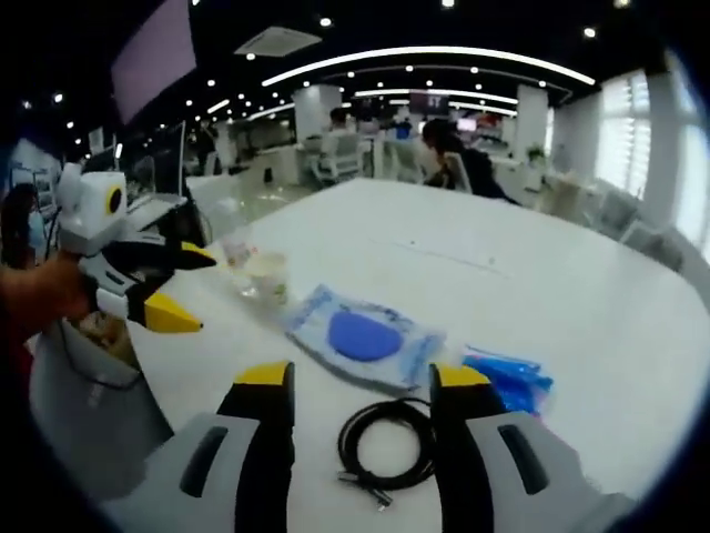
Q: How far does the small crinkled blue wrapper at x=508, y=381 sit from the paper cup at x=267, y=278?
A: About 34.8 centimeters.
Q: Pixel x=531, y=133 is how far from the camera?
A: The depth is 349.9 centimeters.
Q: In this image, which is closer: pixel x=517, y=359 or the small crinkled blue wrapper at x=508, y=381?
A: The small crinkled blue wrapper at x=508, y=381 is closest.
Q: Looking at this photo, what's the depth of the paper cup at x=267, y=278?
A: 32.5 centimeters from the camera.
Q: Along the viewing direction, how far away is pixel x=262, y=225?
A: It's roughly 69.5 centimeters from the lens.
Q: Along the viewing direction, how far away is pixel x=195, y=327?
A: Roughly 13.9 centimeters.
